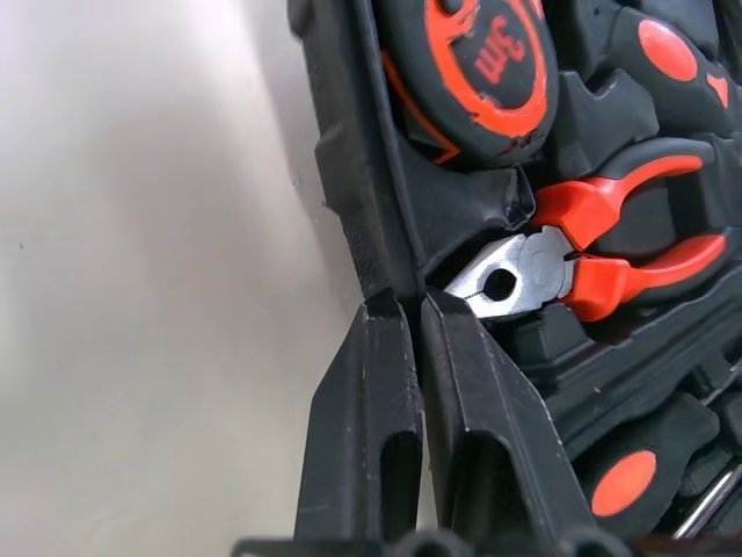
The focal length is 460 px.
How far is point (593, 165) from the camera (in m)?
0.124
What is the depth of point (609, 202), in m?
0.122
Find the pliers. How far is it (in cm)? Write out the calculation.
Location: (522, 272)
Edges: (566, 181), (610, 313)
Span in the image = sqrt((610 - 566)^2 + (313 - 181)^2) = 139 px
True span: about 3.7 cm
Distance from the camera = focal length * true span / span in the image = 460 * 3.7 / 139 = 12.2 cm
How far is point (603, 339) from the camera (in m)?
0.123
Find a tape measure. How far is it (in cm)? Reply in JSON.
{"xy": [470, 64], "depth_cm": 9.5}
